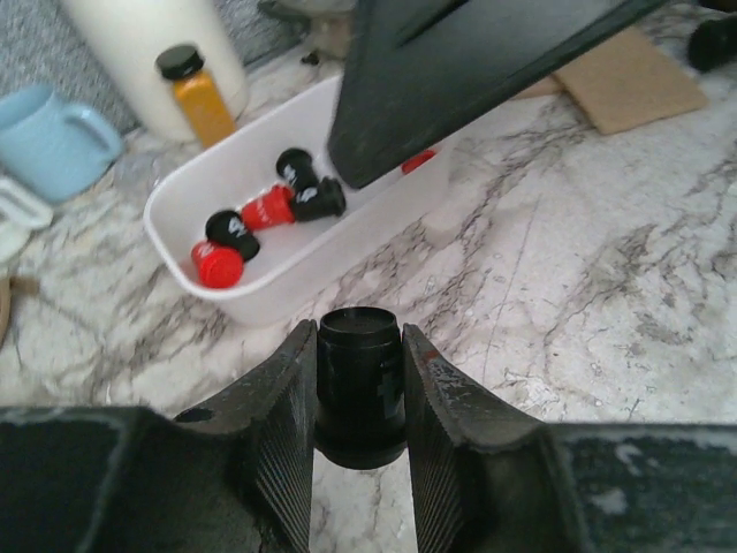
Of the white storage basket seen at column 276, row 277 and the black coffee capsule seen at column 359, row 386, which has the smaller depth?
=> It's the black coffee capsule.
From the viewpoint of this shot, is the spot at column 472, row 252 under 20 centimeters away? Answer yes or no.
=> no
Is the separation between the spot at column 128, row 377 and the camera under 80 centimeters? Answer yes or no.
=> yes
